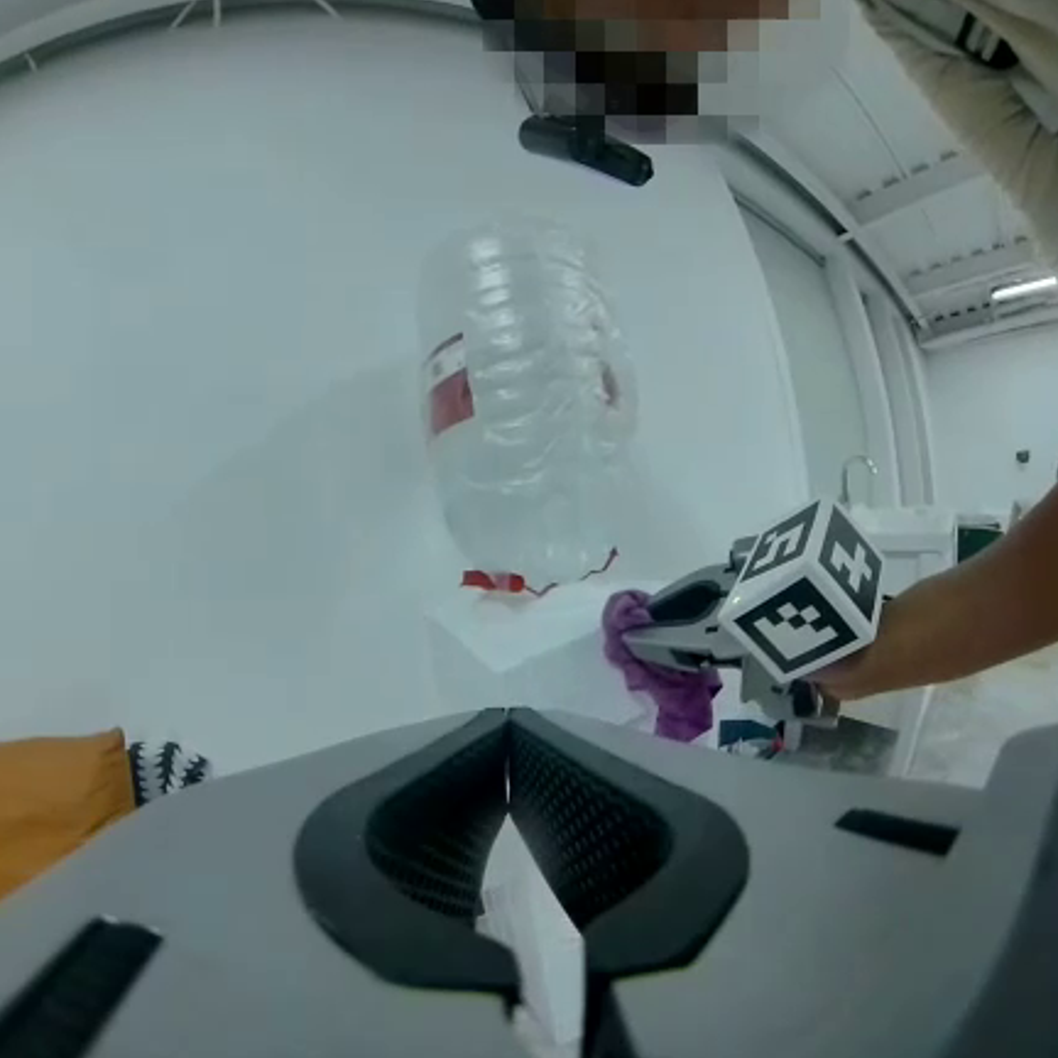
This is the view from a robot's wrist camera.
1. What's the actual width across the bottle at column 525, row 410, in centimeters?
Best guess: 25.4 cm.
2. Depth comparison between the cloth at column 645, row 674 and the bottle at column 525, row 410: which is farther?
My answer is the bottle.
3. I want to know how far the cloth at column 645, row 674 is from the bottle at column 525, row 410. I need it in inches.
Roughly 11.3 in in a straight line.
